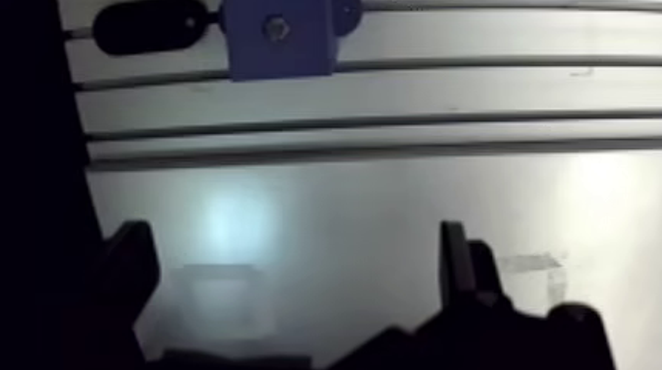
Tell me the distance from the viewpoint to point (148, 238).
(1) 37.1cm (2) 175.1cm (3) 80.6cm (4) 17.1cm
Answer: (4)
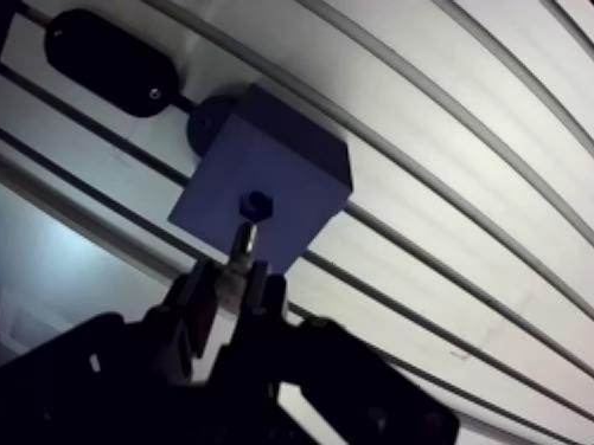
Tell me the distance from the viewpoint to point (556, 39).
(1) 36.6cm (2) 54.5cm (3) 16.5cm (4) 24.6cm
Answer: (4)
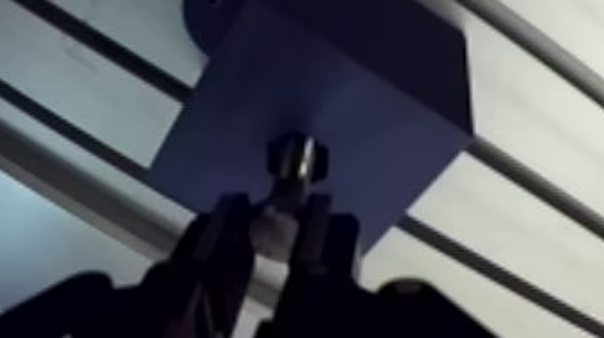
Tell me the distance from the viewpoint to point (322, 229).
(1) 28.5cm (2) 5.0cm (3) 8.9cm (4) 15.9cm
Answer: (4)
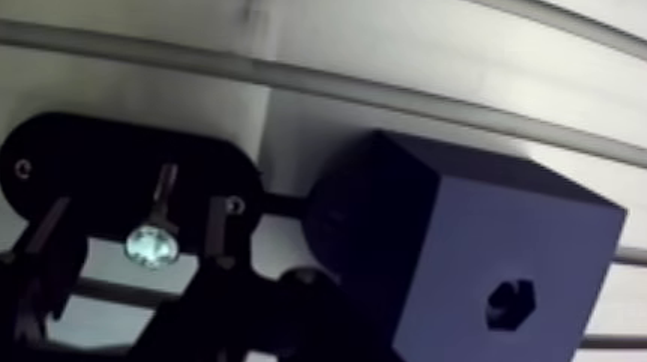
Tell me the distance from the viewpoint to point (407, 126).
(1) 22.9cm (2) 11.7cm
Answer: (1)
